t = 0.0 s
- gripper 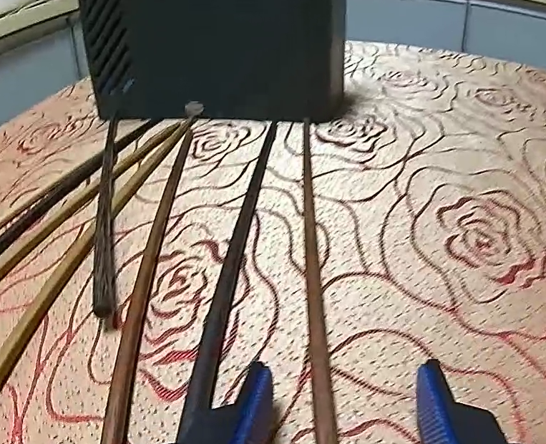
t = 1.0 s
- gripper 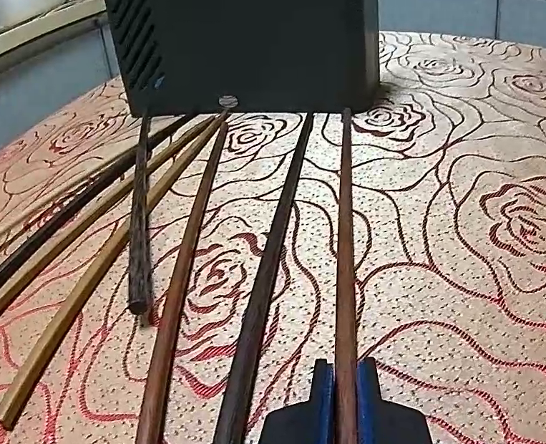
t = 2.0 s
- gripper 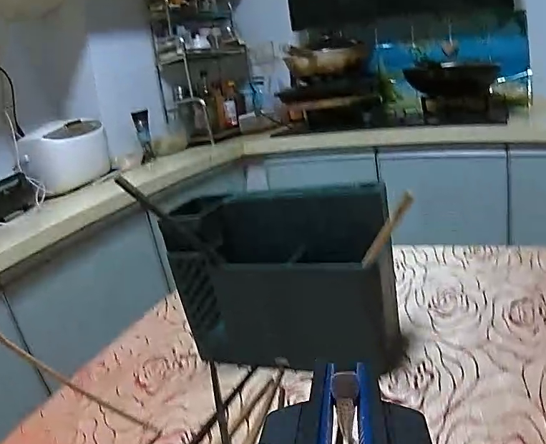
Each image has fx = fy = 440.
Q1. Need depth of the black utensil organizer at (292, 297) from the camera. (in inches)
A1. 15.0 inches

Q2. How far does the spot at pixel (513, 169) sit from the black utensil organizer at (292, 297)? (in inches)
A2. 35.6 inches

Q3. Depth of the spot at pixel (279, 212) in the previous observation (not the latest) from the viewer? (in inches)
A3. 8.2 inches

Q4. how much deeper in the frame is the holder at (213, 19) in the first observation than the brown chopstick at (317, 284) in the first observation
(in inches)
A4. 4.6 inches

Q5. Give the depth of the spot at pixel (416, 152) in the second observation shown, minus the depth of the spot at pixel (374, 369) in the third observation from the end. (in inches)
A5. 4.2 inches

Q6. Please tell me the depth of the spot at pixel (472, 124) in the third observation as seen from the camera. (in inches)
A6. 42.4 inches

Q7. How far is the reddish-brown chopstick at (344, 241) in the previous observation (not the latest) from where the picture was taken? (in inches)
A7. 7.3 inches

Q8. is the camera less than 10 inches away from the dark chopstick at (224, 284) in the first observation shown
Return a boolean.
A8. true

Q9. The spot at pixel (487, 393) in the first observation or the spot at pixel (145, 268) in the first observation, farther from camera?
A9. the spot at pixel (145, 268) in the first observation

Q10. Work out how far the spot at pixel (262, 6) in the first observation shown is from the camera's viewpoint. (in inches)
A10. 10.8 inches

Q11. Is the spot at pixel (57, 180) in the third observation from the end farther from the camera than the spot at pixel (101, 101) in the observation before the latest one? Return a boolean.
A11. false

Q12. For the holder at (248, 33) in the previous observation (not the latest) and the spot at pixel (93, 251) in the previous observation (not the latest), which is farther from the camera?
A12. the holder at (248, 33) in the previous observation (not the latest)

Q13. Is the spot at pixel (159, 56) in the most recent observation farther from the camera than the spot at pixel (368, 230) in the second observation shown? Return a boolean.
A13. true

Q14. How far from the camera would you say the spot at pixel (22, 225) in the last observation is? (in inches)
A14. 36.8 inches

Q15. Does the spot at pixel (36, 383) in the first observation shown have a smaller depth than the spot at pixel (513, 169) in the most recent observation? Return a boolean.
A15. true

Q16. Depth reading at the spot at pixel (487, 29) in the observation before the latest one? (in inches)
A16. 36.5 inches

